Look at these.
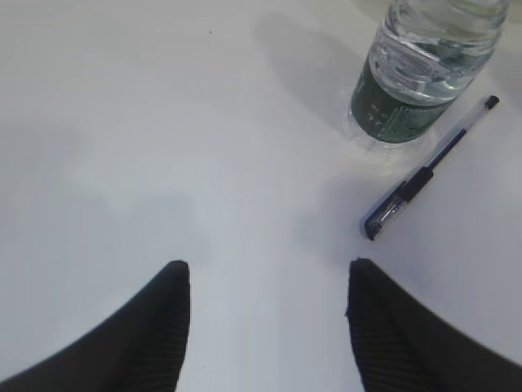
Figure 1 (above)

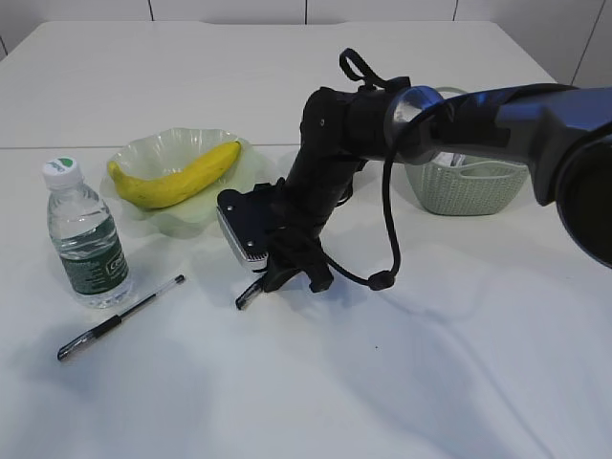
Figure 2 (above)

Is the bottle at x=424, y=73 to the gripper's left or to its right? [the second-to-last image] right
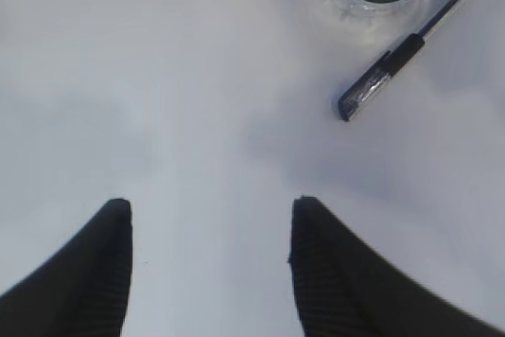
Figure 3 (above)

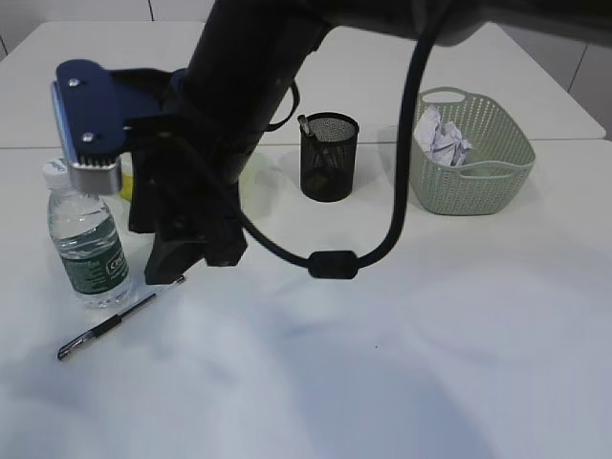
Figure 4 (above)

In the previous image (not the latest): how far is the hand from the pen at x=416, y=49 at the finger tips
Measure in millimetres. 217
